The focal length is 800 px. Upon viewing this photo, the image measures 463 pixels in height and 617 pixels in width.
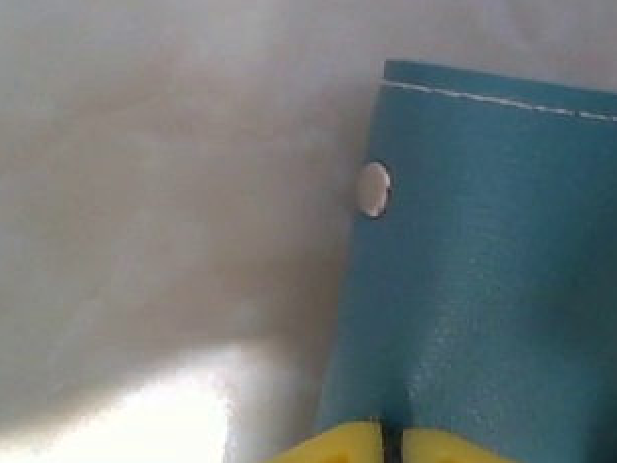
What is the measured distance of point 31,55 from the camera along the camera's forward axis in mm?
95

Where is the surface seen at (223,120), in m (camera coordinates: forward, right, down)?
(0.104, -0.011, -0.014)

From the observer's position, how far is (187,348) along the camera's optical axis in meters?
0.11

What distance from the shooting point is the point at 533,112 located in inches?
3.53

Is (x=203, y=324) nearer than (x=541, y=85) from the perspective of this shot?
No

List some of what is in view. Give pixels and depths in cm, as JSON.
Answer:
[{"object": "metal snap", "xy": [373, 189], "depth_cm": 9.5}, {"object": "card holder", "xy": [563, 278], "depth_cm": 9.7}]

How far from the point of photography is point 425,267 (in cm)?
9.2

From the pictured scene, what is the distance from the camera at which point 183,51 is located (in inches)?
3.92

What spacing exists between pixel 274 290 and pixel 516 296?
0.113 feet

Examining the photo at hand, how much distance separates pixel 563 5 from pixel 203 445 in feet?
0.27

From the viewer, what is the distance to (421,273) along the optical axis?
93 mm

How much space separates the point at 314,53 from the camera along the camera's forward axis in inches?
4.13

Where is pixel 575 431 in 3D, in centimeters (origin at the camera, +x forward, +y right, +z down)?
(10.6, 3.6, 2.7)

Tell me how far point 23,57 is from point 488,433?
0.236 feet

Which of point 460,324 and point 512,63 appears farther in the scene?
point 512,63

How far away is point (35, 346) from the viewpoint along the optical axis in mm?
104
